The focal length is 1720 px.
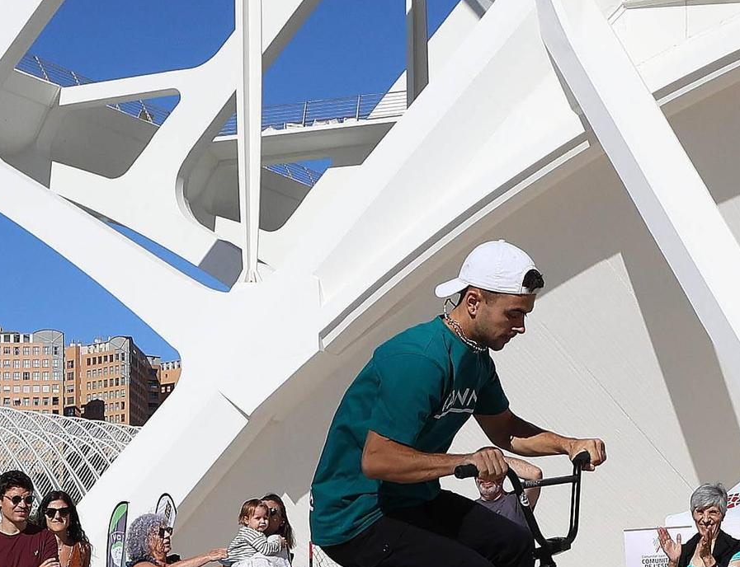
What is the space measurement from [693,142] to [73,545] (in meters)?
19.6

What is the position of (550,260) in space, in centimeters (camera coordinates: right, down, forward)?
(311, -39, 2965)

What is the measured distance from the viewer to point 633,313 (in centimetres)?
2932

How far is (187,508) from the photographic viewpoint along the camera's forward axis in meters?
30.5

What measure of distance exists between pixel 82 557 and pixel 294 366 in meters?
18.9

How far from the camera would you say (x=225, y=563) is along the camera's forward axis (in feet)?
37.0

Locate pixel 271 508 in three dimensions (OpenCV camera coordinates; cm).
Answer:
(-67, 151, 1149)

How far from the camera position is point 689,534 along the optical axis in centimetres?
1735

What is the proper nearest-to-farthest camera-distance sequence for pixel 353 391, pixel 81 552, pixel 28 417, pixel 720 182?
1. pixel 353 391
2. pixel 81 552
3. pixel 720 182
4. pixel 28 417

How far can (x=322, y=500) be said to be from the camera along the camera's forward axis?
5.67 meters

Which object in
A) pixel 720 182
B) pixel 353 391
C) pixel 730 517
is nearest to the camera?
pixel 353 391

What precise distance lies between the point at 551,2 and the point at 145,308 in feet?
32.6

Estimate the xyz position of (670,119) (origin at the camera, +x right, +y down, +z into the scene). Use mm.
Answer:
(4955, -2695, 28486)

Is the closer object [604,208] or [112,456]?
[604,208]

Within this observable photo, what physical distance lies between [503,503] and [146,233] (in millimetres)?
29455

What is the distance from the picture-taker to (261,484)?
31191mm

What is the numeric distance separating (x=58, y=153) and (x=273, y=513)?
2968 centimetres

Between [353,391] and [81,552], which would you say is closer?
[353,391]

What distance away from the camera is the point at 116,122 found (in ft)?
134

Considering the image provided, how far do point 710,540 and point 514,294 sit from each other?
513 centimetres

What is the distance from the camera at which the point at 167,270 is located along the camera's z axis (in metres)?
32.2

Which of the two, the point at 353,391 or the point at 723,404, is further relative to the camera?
the point at 723,404

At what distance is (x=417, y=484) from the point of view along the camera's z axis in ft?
18.2
